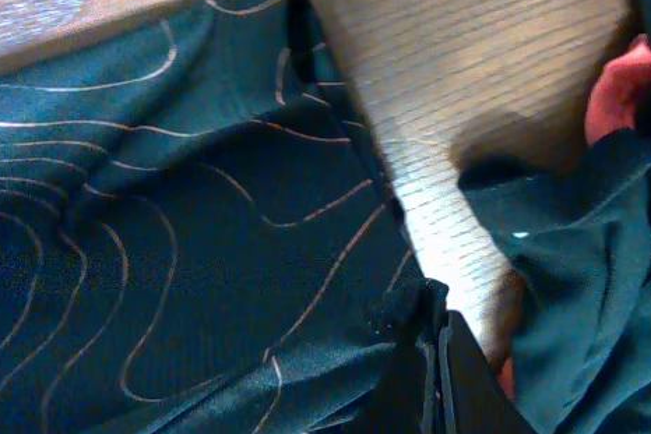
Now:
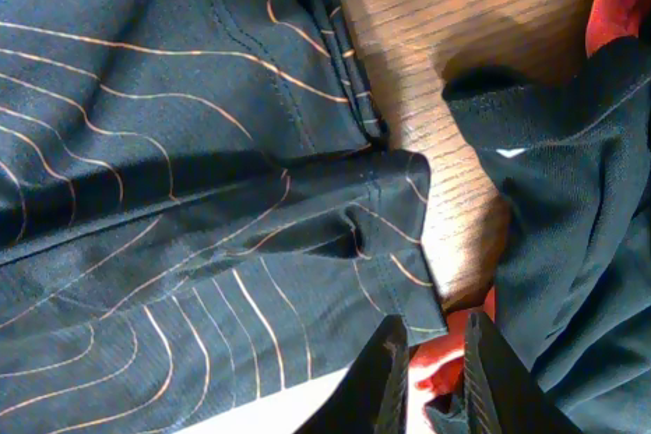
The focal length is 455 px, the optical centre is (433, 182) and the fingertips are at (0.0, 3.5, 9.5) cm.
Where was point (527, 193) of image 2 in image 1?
[539, 268]
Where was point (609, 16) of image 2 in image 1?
[606, 108]
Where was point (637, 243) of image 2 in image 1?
[648, 311]
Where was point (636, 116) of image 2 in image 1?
[635, 200]
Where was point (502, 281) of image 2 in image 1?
[517, 353]
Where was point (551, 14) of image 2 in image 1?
[553, 108]
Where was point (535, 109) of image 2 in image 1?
[542, 197]
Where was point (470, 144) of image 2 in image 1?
[484, 226]
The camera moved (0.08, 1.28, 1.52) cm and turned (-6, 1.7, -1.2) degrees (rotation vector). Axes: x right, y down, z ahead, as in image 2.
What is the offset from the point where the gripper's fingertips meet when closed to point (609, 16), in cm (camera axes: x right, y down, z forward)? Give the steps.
In image 1: (606, 108)
Lens distortion: small
Without the rotation = (606, 108) rotated by (6, -1.7, 1.2) degrees = (596, 63)
Shift in y = 63 - 16 = 47 px
Pixels from centre = 63 - 182 = -119 px
Depth = (focal length · move down - pixels from centre · move ahead) / shift = (455 · 1.28 - (-119) · 1.52) / 47 = (582.4 - (-180.88)) / 47 = 763.28 / 47 = 16.2 cm
Right of the camera = (x - centre x) · depth / focal length = (609 - 433) · 16.2 / 455 = 6.3 cm
Down from the camera = (y - centre y) · depth / focal length = (16 - 182) · 16.2 / 455 = -5.9 cm
Offset = (right, down, depth) - fingertips = (6.3, -5.9, 16.2) - (0.0, 3.5, 9.5) = (6.3, -9.4, 6.7) cm
If I closed now, would that point be between the fingertips? no
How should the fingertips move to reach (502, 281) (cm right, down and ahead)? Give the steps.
In image 1: (517, 353)
Lens distortion: small, but the parallax is too slight for a reliable depth
Estimated depth ≈ 18.6 cm
Right of the camera = (x - centre x) · depth / focal length = (502 - 433) · 18.6 / 455 = 2.8 cm
Down from the camera = (y - centre y) · depth / focal length = (281 - 182) · 18.6 / 455 = 4.0 cm
Offset = (right, down, depth) - fingertips = (2.8, 4.0, 18.6) - (0.0, 3.5, 9.5) = (2.8, 0.5, 9.1) cm
If I closed now, would that point be between the fingertips? no
